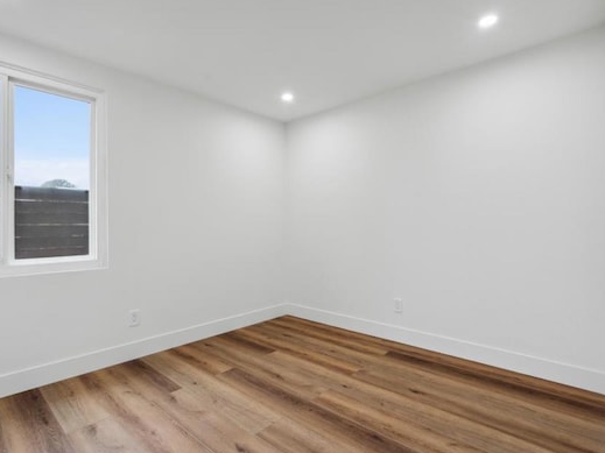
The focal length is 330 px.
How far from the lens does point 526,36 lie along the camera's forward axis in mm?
2521

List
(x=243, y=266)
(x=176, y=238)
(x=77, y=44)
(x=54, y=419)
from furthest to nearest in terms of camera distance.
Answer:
(x=243, y=266) > (x=176, y=238) > (x=77, y=44) > (x=54, y=419)

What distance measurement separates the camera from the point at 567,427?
2.02m

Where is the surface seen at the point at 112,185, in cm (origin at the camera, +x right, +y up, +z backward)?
(-168, 36, -287)

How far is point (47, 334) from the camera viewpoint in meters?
2.50

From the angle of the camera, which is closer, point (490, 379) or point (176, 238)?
point (490, 379)

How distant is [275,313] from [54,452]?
278 cm

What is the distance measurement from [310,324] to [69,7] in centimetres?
367

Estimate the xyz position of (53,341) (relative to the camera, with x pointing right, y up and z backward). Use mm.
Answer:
(-1937, -892, -2531)

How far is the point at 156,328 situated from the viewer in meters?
3.18

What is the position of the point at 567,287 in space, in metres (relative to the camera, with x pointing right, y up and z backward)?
(1.95, -0.45, -2.54)

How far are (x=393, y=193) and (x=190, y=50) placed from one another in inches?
90.5

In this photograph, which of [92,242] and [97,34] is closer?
[97,34]

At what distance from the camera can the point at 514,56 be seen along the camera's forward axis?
108 inches

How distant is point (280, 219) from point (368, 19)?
2700 mm

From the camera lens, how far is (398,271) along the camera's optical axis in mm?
3449

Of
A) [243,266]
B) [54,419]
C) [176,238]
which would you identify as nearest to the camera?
[54,419]

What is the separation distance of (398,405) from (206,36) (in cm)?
296

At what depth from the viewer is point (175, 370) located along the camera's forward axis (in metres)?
2.77

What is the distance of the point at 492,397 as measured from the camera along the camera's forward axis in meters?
2.36

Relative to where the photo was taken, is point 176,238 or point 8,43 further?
point 176,238

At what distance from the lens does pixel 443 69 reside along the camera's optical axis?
3.03m

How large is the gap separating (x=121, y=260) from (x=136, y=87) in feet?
5.26
